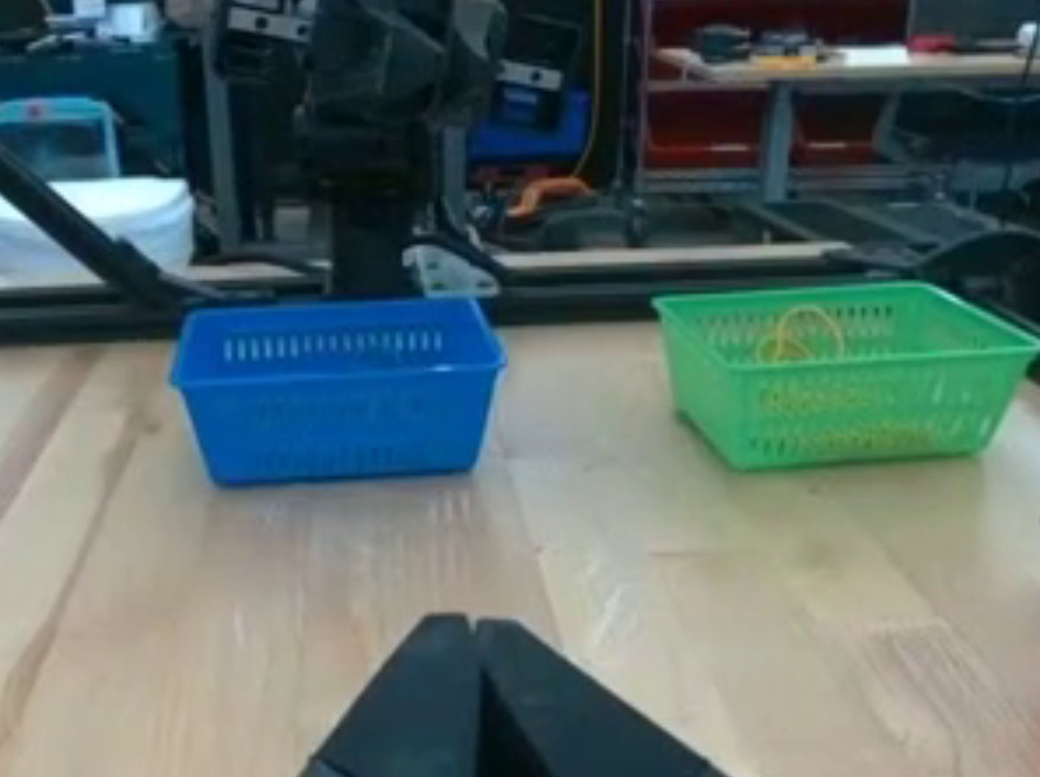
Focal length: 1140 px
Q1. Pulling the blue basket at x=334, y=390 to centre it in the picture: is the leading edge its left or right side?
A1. right

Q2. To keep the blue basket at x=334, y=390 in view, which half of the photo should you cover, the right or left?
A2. right

